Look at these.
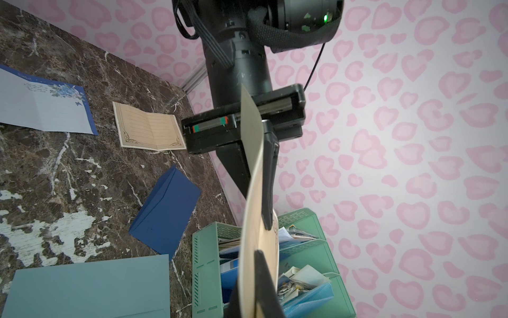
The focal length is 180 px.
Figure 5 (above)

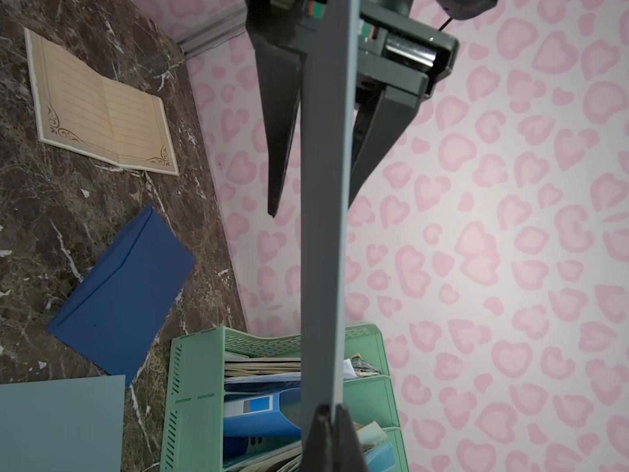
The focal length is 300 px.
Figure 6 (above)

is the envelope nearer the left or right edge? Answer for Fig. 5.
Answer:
left
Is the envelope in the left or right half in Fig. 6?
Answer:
left
